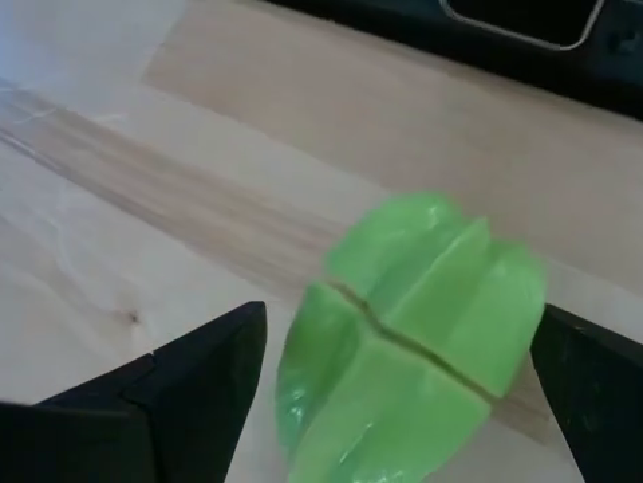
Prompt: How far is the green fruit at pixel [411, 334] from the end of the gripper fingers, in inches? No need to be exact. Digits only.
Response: 1

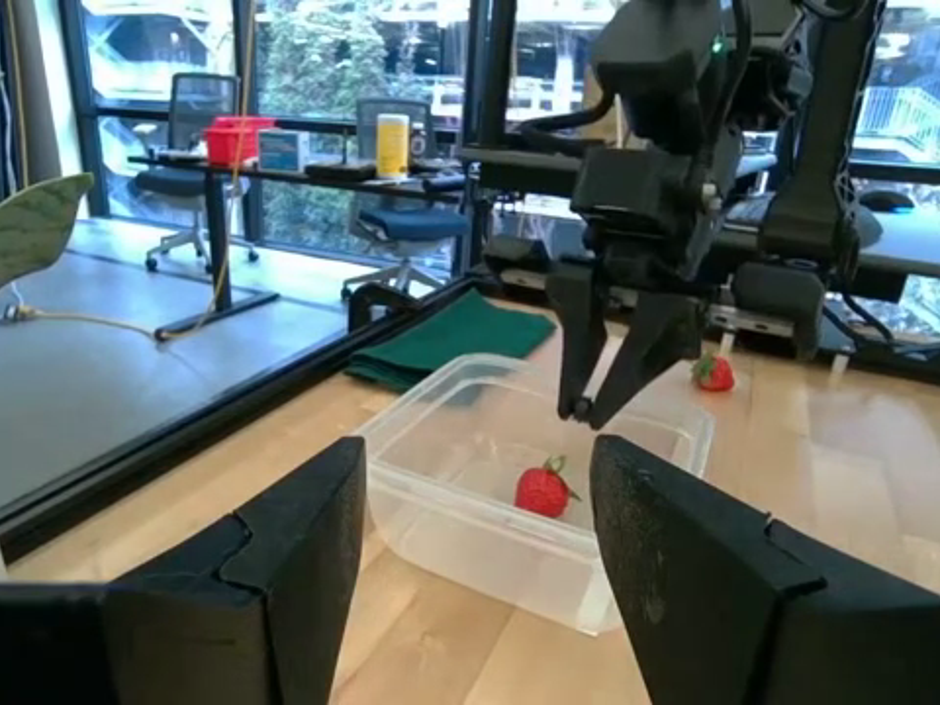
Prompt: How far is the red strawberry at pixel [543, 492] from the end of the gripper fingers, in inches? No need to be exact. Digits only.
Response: 11

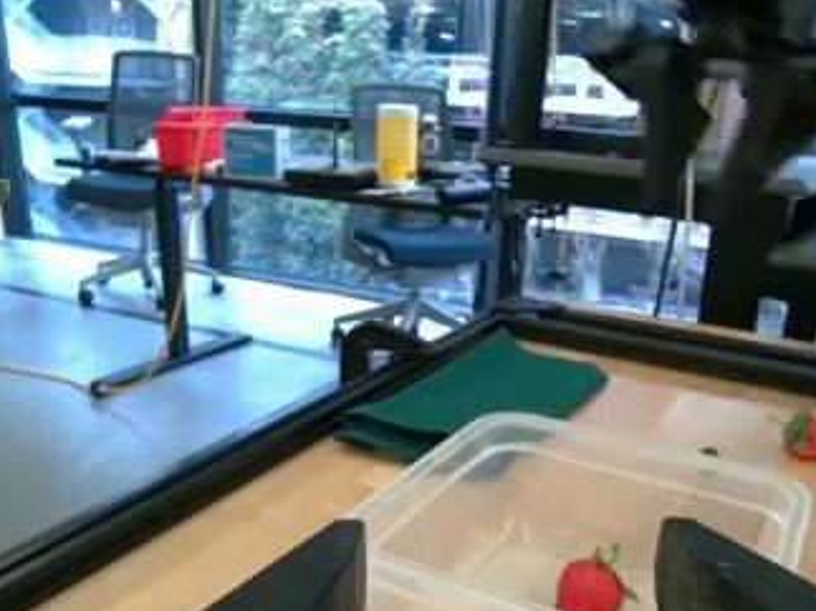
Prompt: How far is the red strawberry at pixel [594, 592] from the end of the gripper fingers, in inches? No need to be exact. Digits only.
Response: 11

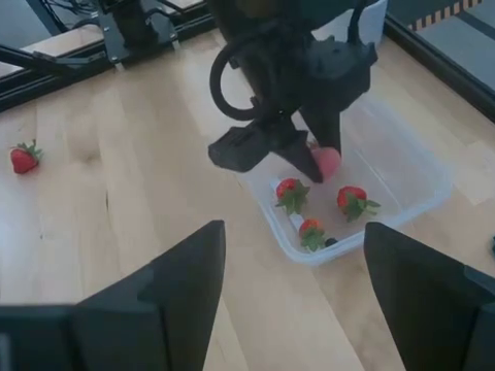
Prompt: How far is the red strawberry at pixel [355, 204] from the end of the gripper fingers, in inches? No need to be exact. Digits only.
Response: 10

